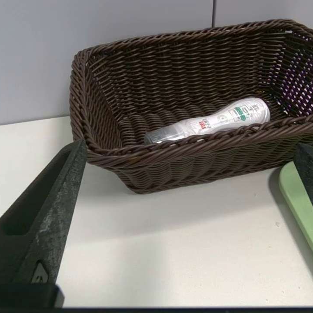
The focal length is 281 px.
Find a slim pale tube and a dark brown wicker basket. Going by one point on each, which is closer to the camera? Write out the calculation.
Slim pale tube: pixel (209, 124), depth ≈ 31.6 cm
Dark brown wicker basket: pixel (220, 161), depth ≈ 28.5 cm
Comparison: 28.5 < 31.6
Closer: dark brown wicker basket
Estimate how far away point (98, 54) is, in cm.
34.5
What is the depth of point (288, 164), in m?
0.32
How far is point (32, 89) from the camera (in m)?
0.39
